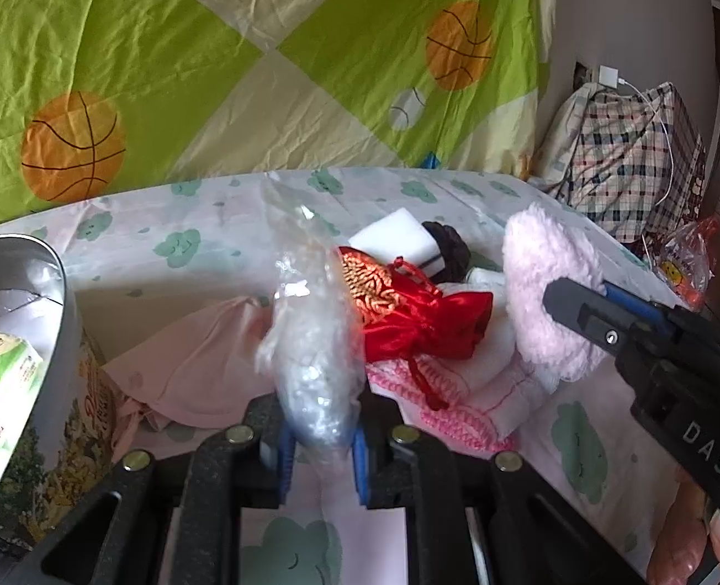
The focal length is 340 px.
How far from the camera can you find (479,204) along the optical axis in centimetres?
42.8

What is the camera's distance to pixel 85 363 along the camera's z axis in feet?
0.377

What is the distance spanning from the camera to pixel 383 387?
0.170 metres

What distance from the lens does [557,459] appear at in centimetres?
15.3

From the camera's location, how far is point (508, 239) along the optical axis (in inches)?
5.38

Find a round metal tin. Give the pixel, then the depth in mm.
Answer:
(61,327), 96 mm

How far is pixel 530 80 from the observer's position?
0.447 m

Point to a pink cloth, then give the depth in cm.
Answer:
(189, 364), 15.6 cm

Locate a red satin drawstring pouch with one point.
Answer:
[421,316]

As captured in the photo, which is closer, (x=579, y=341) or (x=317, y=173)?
(x=579, y=341)

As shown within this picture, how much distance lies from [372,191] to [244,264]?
0.215 metres

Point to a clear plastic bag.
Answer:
(311, 349)

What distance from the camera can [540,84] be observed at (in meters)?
0.472

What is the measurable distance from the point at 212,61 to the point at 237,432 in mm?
384

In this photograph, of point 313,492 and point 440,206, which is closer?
point 313,492

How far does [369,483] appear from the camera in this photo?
2.73 inches

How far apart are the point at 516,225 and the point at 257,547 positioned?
17.5cm

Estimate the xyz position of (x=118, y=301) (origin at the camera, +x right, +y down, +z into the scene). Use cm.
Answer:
(-17.8, 0.7, 20.4)

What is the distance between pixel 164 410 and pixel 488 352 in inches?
6.27

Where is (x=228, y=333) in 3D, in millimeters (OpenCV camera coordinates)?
(-73, 23, 178)

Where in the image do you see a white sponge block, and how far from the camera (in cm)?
(398, 232), 22.8 cm

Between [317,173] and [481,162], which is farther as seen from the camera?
[481,162]
